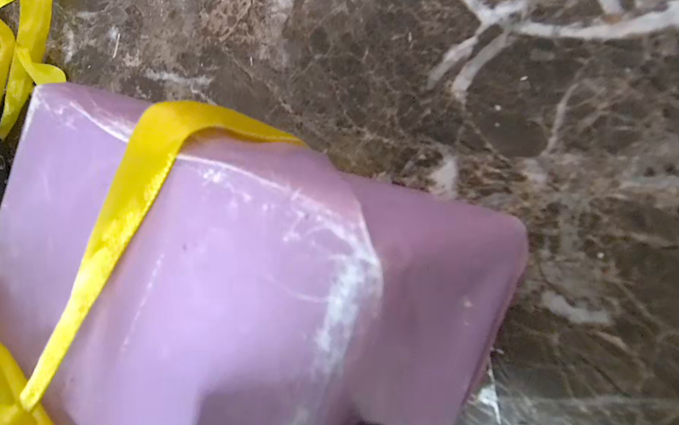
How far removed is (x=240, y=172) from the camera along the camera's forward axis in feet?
0.320

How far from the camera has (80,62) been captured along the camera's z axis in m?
0.263

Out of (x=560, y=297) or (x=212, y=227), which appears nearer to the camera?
(x=212, y=227)

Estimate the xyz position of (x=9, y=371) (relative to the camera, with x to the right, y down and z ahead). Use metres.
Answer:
(-0.093, 0.041, 0.130)

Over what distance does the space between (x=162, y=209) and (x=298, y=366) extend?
0.154ft

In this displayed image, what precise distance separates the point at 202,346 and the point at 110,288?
34 mm

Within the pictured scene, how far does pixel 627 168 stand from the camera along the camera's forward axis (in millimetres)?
136

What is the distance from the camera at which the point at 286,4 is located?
19.3 cm

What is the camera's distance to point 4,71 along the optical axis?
0.964 feet

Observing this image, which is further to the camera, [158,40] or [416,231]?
[158,40]

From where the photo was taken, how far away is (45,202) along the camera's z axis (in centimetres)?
13.3

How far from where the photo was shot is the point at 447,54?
16.0cm

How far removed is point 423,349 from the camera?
98mm

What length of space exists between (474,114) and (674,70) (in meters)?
0.048

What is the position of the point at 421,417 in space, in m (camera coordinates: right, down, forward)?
(0.016, 0.039, 0.109)

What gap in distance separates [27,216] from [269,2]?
0.121 m

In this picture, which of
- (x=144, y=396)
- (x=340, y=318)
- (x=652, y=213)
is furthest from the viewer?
(x=652, y=213)

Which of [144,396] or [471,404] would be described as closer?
[144,396]

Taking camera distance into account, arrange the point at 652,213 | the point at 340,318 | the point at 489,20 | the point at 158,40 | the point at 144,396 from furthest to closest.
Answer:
the point at 158,40, the point at 489,20, the point at 652,213, the point at 144,396, the point at 340,318

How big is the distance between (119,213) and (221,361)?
4.3 cm

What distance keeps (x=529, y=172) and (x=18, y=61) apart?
28.9 centimetres

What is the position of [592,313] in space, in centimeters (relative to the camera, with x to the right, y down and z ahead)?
(6.3, 2.3, 13.8)

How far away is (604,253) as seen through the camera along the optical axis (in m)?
0.138
